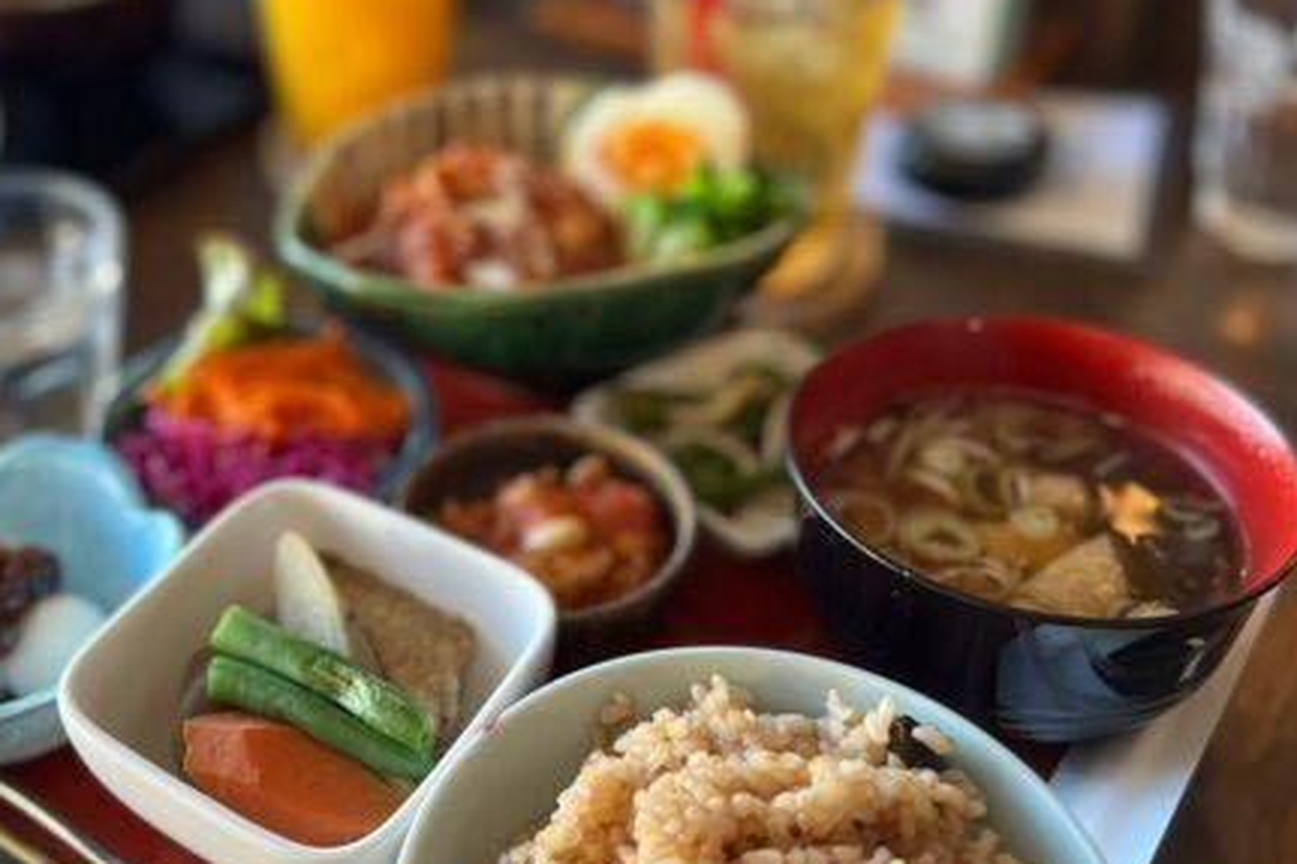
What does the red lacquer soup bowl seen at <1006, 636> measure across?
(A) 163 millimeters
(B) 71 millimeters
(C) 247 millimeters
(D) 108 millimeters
(D)
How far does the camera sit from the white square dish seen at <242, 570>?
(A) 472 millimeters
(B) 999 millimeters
(A)
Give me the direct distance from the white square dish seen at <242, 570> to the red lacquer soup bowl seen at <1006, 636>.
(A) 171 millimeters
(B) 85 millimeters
(A)
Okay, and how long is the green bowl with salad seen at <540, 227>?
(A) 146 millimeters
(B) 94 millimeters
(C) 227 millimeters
(A)
